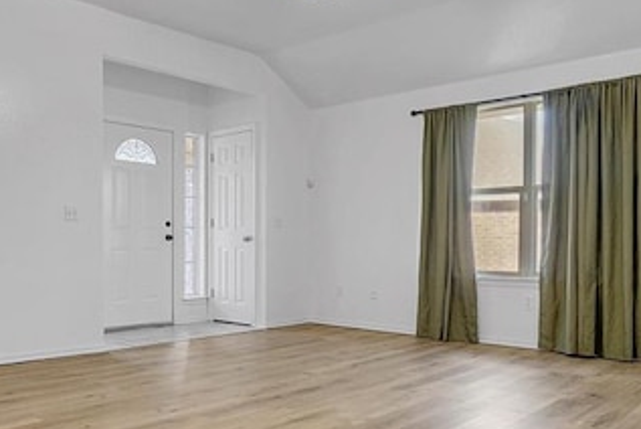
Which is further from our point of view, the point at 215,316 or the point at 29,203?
the point at 215,316

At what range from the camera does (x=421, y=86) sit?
253 inches

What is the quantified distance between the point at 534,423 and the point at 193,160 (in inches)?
195

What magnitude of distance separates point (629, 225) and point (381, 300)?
8.12ft

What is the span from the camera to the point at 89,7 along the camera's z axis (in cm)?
486

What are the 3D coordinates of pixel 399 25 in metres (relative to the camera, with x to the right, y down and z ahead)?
(0.67, -1.68, 5.63)

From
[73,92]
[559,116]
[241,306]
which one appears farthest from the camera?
[241,306]

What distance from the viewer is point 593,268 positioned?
529cm

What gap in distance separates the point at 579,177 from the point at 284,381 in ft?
10.2

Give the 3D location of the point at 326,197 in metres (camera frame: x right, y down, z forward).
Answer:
(0.03, -0.19, 7.13)

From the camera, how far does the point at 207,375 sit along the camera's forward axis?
4.06m

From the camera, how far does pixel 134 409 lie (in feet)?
10.3

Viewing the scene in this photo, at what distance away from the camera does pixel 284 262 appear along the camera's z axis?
6.79 meters

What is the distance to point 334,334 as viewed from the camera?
6164 millimetres

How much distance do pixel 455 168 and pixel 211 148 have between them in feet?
9.14

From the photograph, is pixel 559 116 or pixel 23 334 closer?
pixel 23 334

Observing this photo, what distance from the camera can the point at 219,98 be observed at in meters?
6.96

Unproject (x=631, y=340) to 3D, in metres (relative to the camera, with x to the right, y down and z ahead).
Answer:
(2.41, 1.02, 5.07)

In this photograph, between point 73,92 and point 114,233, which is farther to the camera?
point 114,233

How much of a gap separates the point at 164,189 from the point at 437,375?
12.2 ft

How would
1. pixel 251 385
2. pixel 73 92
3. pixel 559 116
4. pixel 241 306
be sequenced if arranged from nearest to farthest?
pixel 251 385, pixel 73 92, pixel 559 116, pixel 241 306

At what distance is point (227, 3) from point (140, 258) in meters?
2.86

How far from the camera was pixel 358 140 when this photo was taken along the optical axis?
272 inches
